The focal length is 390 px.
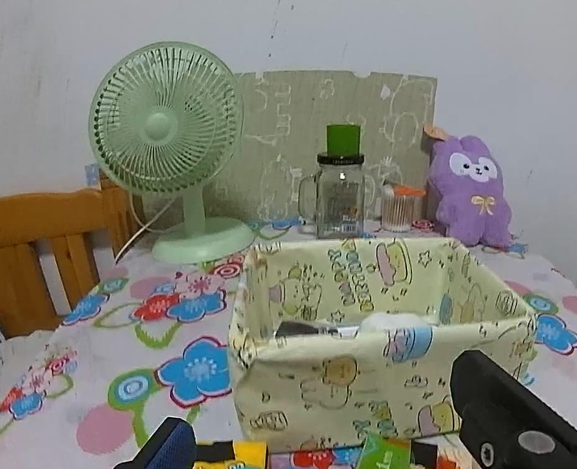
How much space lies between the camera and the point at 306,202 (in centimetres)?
72.9

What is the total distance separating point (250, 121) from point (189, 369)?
48.5 cm

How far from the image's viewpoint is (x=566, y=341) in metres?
0.32

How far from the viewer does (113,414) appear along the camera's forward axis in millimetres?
280

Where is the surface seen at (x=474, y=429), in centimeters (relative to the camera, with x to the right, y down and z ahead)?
(3.7, 3.9, 6.4)

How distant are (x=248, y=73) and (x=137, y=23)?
25.3 centimetres

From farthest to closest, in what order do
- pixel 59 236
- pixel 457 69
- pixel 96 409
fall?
pixel 59 236, pixel 457 69, pixel 96 409

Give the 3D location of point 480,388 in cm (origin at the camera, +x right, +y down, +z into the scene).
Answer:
(4.4, 3.5, 7.6)

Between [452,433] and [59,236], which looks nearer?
[452,433]

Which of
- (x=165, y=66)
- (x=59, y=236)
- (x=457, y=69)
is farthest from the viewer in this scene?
(x=59, y=236)

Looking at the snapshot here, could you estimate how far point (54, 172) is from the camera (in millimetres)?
712

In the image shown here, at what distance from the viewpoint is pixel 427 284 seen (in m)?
0.35

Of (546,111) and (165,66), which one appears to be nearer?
(165,66)

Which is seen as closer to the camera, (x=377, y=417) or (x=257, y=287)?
(x=377, y=417)

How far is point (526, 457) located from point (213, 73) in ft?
1.65

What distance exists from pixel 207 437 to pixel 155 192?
0.36 meters

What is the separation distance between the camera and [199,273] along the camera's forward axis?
0.53m

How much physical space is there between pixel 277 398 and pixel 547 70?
0.80 metres

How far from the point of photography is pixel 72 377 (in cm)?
32.7

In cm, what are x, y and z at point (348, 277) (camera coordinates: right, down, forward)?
(5.5, 3.9, 34.6)

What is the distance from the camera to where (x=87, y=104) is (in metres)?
0.67

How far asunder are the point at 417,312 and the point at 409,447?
0.556ft

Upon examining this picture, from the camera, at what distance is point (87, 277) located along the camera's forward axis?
758 mm
